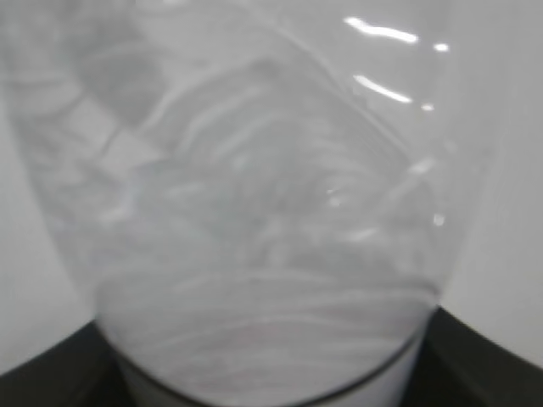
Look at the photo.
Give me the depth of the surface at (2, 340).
204 mm

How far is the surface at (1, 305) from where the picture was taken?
215 mm

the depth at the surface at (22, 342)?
208 mm

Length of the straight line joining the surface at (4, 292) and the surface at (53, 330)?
33 mm

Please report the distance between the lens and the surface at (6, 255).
230 mm

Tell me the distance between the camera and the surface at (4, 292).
219 mm

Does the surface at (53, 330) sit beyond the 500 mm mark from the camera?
No

